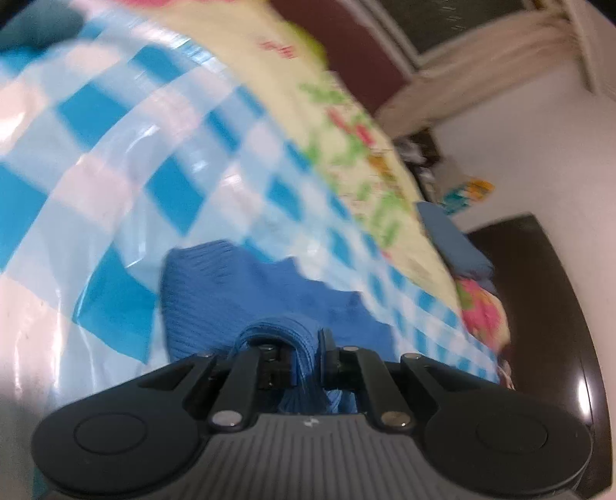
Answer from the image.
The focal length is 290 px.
Query: What's the range from the camera to the spot at pixel (363, 69)? Use mm.
Result: 1549 mm
Query: What's the range from the camera to the spot at pixel (133, 298)? Use mm.
Result: 150 mm
Query: What's the range from the camera to the spot at pixel (82, 314)? Use mm.
Result: 112 mm
Query: What's the range from the camera to the spot at pixel (385, 289)? Use mm.
Result: 521 mm
Query: What's the range from the camera to the spot at pixel (225, 225)? Use mm.
Result: 258 mm
Query: What's the range from the camera to the spot at pixel (172, 336)? Use mm.
Result: 160 mm
Query: Give me the range from the camera to the spot at pixel (236, 154). Use mm.
Result: 294 mm
